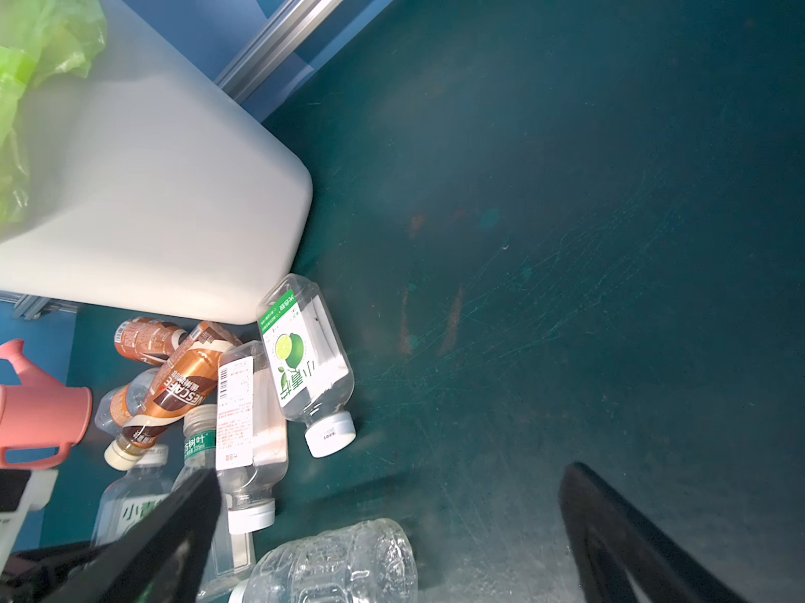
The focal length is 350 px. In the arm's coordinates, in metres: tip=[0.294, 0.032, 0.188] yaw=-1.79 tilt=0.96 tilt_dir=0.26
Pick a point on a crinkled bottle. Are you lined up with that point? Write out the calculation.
Crinkled bottle: at (333, 570)
Going straight down, the gripper lands at: (523, 445)
Error right in the picture ≈ -0.117 m
Error up in the picture ≈ -0.070 m
Picture right, in the arm's axes = (cos(yaw), sin(yaw)) = (cos(-1.79), sin(-1.79)) = (-0.217, -0.976)
Picture up, in the arm's axes = (-sin(yaw), cos(yaw)) = (0.976, -0.217)
Move = error right · picture right + error up · picture up = -0.117 · (-0.217, -0.976) + (-0.070) · (0.976, -0.217) = (-0.043, 0.129) m
Goal = tip + move = (0.294, 0.032) + (-0.043, 0.129) = (0.251, 0.161) m
Distance to move = √((-0.043)² + 0.129²) = 0.136 m
Lined up (within 0.02 m)? 0.136 ≥ 0.02, so no
